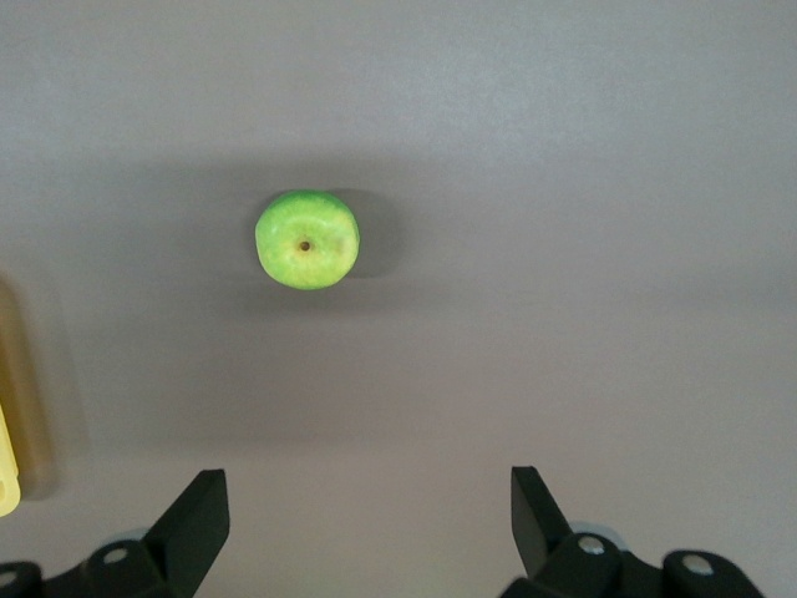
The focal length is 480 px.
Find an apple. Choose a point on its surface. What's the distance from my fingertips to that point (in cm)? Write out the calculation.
Where the fingertips would meet: pixel (369, 476), depth ≈ 16.4 cm
Apple: pixel (308, 238), depth ≈ 36.2 cm
Ahead = object depth − fingertip depth = 36.2 − 16.4 = 19.8 cm
Right of the fingertips ≈ -5.9 cm
Down from the fingertips ≈ -10.7 cm
Straight-line distance = √(ahead² + right² + down²) = √(19.8² + (-5.9)² + (-10.7)²) = 23.3 cm
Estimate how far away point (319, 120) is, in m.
0.39
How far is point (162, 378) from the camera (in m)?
0.47
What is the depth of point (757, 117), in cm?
39.1
